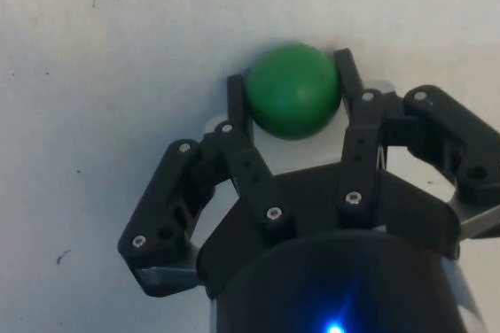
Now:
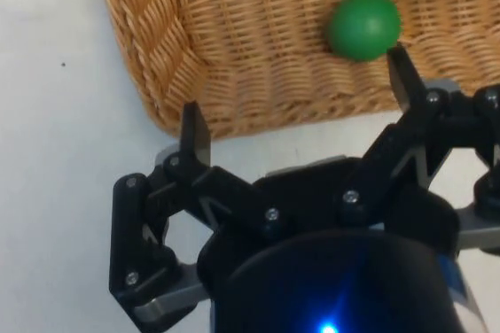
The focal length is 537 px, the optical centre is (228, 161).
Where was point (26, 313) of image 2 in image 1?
out of view
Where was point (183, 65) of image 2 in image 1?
out of view
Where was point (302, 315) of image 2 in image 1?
on the gripper
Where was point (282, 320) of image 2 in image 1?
on the gripper
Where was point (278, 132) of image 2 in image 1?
out of view
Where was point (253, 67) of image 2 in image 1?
out of view
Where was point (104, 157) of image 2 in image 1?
out of view
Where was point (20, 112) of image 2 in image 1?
out of view
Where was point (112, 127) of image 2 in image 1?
out of view
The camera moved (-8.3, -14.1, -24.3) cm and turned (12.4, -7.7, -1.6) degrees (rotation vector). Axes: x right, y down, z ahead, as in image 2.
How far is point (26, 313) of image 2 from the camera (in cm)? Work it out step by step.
Match in image 1: out of view, so can't triangulate
Depth ≈ 51.6 cm
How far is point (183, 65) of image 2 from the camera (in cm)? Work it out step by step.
Match in image 1: out of view, so can't triangulate
Depth ≈ 37.1 cm
